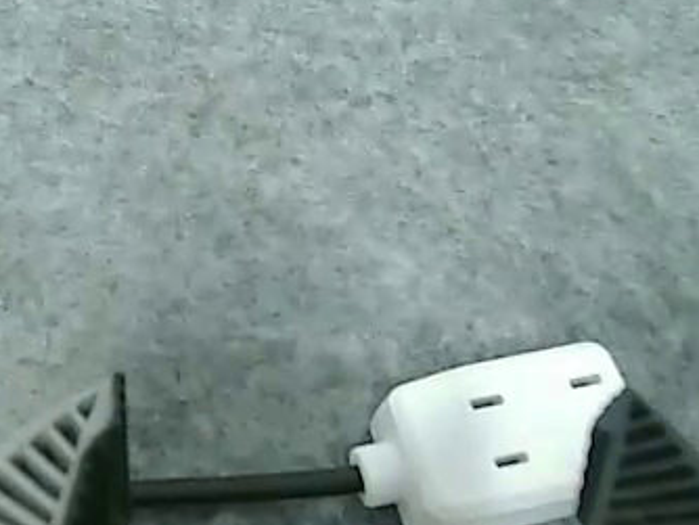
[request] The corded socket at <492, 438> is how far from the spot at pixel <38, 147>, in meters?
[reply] approx. 0.102 meters
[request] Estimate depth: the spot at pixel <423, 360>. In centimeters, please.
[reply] approx. 18.3 centimeters
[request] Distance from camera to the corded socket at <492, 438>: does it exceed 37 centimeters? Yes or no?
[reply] no
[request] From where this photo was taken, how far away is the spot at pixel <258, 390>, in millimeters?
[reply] approx. 172 millimeters
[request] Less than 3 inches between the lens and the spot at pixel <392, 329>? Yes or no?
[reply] no
